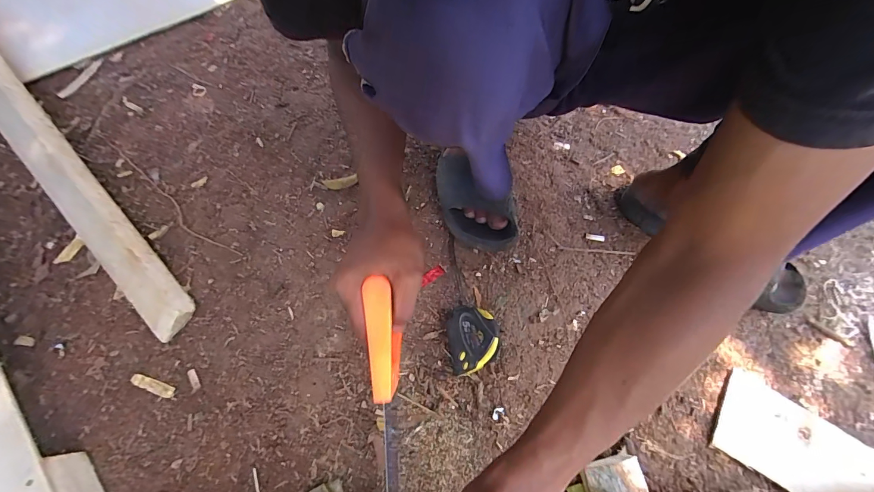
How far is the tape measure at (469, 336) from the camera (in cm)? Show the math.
Opposite edges: (469, 306), (469, 375)
True size: about 8.8 cm
Apparent size = 375 - 306 = 69 px
Focal length: about 370 px
Distance = focal length * true size / apparent size = 370 * 8.8 / 69 = 47.2 cm
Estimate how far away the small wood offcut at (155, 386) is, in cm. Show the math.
Opposite edges: (131, 376), (174, 395)
True size: about 5.7 cm
Apparent size = sqrt((174 - 131)^2 + (395 - 376)^2) = 47 px
Distance = focal length * true size / apparent size = 370 * 5.7 / 47 = 44.9 cm
